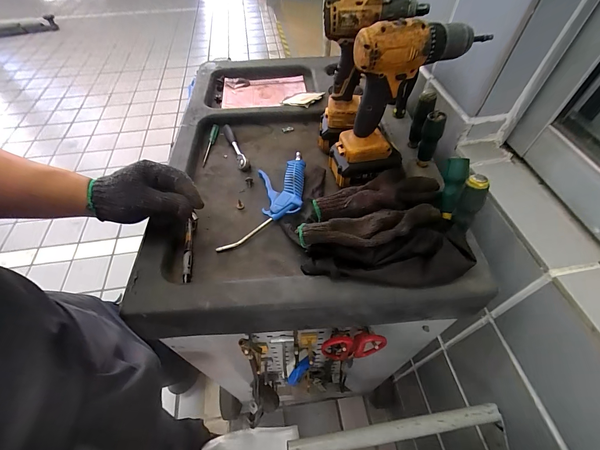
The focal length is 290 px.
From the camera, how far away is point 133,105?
7.858ft

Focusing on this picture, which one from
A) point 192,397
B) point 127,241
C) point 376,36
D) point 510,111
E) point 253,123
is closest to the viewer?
point 376,36

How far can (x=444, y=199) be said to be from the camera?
42.8 cm

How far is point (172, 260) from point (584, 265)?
550 millimetres

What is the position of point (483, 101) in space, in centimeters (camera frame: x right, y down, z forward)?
(29.3, -19.6, 45.8)

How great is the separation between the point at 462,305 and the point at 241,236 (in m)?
0.33

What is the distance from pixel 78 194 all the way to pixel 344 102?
42.1 centimetres

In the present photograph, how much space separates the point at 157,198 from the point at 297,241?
0.20m

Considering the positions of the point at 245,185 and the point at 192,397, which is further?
the point at 192,397

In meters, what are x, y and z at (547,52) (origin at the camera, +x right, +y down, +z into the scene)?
(0.348, -0.243, 0.404)

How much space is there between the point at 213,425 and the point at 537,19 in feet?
4.57

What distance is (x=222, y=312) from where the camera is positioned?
35.6cm

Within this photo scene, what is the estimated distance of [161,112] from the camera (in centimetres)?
238.9

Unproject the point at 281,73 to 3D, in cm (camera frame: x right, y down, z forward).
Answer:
(-4.8, -38.9, 73.5)

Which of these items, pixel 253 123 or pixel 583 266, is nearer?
pixel 583 266

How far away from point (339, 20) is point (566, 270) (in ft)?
1.48

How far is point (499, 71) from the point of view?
0.42 m

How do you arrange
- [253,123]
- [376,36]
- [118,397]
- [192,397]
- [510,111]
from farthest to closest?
[192,397]
[253,123]
[510,111]
[118,397]
[376,36]

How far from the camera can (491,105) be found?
1.525 ft

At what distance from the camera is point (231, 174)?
53.7 cm

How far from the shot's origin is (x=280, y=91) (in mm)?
734

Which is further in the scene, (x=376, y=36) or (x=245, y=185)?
(x=245, y=185)

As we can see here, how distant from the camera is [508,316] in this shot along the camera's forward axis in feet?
1.51
